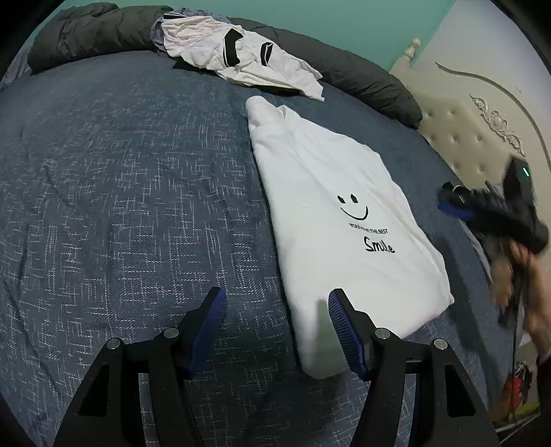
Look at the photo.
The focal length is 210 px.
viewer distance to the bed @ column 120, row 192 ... 13.5 centimeters
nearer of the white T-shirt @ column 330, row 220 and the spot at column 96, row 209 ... the spot at column 96, row 209
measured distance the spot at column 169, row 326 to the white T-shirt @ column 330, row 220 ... 15.2 centimeters
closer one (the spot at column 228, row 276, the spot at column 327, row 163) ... the spot at column 228, row 276
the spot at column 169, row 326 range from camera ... 10.9 centimeters
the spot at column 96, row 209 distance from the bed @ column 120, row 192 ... 2.5 centimeters
